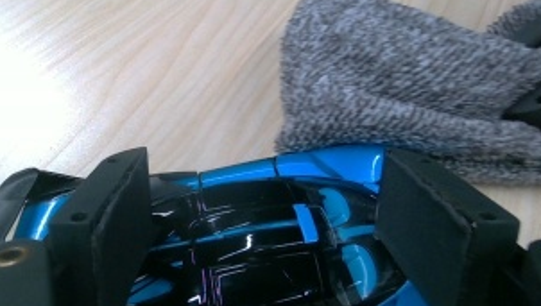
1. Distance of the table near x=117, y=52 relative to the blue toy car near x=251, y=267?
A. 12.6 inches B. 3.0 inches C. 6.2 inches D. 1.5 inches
C
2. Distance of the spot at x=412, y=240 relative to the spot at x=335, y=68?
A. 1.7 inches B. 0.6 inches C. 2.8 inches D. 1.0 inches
C
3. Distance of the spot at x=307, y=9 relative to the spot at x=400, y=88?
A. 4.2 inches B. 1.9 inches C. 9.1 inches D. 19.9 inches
B
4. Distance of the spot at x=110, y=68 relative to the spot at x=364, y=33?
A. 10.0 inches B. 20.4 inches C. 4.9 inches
C
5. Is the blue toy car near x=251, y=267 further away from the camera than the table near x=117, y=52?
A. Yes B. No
B
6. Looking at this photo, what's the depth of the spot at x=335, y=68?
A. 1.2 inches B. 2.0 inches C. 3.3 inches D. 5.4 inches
D
